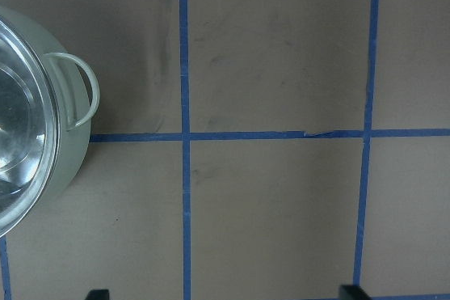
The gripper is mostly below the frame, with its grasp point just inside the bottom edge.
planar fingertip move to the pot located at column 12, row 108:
9 inches left, 3 inches up
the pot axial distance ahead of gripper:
11 inches
